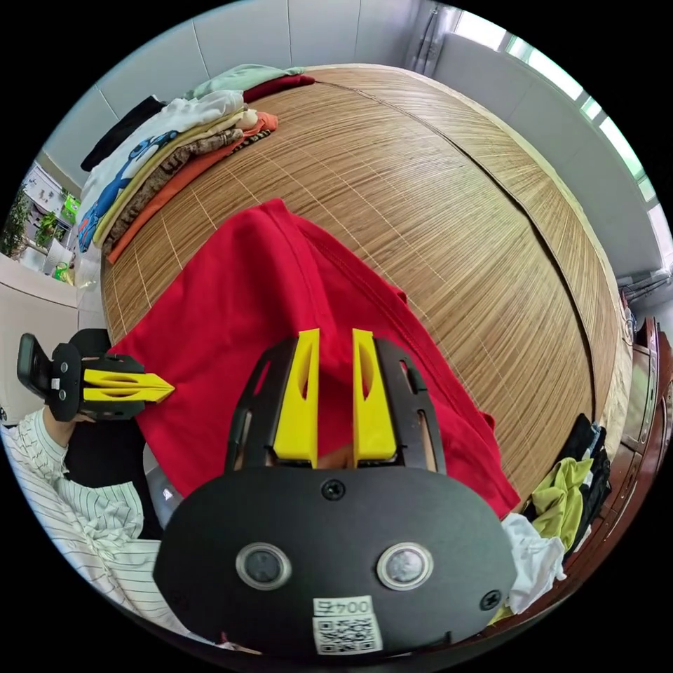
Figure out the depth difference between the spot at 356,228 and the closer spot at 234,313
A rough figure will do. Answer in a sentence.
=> Along the depth axis, the spot at 356,228 lies beyond the spot at 234,313 by 38 mm.
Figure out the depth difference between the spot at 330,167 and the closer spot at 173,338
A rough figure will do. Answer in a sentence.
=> Along the depth axis, the spot at 330,167 lies beyond the spot at 173,338 by 55 mm.
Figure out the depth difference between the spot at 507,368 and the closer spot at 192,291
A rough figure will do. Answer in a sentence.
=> Along the depth axis, the spot at 507,368 lies beyond the spot at 192,291 by 36 mm.
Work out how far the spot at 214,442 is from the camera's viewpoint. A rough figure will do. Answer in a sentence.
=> From the viewpoint of this photo, the spot at 214,442 is 184 mm away.
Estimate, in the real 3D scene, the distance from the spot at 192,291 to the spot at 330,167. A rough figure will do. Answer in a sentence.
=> The distance separating the spot at 192,291 and the spot at 330,167 is roughly 277 mm.
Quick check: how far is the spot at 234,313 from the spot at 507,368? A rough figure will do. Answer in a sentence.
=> A string stretched from the spot at 234,313 to the spot at 507,368 would measure 375 mm.
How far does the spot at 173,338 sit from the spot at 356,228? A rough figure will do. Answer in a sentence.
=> The distance of the spot at 356,228 from the spot at 173,338 is about 270 mm.
